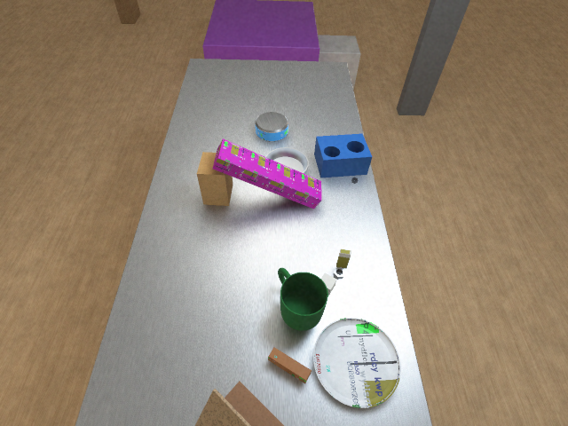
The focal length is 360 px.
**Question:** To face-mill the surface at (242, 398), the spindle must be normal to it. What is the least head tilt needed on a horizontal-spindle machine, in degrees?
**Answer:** Around 90 deg.

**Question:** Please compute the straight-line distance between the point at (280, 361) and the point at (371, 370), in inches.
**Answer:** Around 5.7 inches.

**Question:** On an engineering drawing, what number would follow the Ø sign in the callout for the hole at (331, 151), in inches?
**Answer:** Around 1.5 inches.

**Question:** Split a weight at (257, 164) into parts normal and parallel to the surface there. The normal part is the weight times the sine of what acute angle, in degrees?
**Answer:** Around 63 deg.

